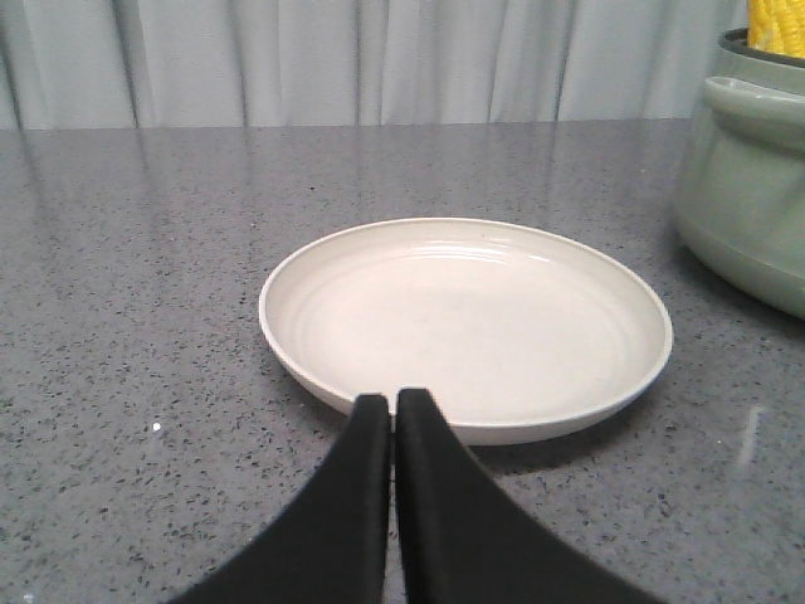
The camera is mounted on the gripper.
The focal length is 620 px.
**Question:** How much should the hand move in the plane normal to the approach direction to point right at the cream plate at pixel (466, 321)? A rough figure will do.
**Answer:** 0.04 m to the right, then 0.07 m down.

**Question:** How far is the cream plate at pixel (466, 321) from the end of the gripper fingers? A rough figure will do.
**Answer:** Roughly 0.21 m.

